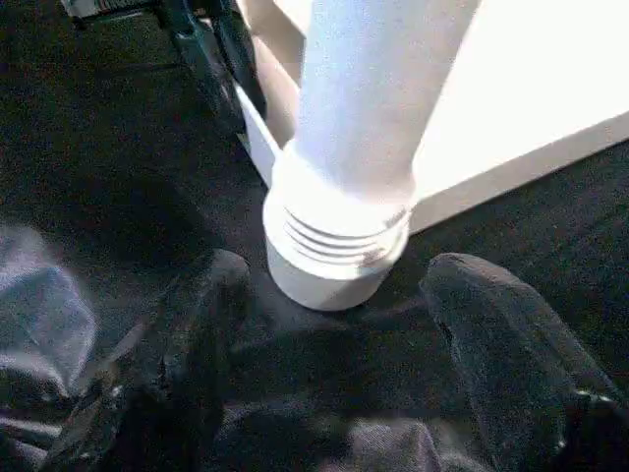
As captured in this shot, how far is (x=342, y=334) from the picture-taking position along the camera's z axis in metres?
0.182

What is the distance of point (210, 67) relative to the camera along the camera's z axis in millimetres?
178

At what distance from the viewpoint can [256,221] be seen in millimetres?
208

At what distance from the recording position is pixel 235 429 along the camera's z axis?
15.7cm

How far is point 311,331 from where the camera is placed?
0.594 feet

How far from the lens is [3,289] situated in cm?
17.7

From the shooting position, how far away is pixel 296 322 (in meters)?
0.183

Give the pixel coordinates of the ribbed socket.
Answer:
(338, 241)

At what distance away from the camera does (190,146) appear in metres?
0.232
